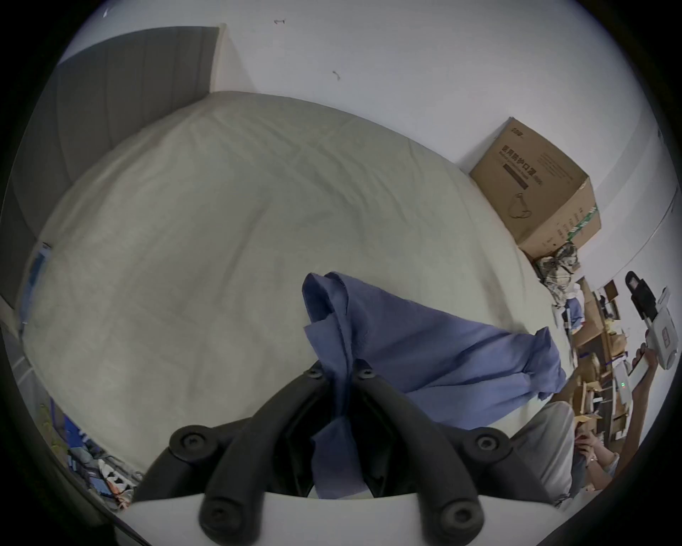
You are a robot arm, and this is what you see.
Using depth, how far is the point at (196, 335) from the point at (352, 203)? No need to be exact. roughly 307mm
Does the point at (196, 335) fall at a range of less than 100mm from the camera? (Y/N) N
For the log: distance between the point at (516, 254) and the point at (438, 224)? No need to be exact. roughly 497mm
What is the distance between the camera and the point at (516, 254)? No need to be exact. roughly 595mm
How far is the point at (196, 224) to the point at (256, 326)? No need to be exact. roughly 163mm
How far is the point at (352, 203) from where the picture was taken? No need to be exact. roughly 344mm
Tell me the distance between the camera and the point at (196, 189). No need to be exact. roughly 247mm
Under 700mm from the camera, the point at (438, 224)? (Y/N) Y
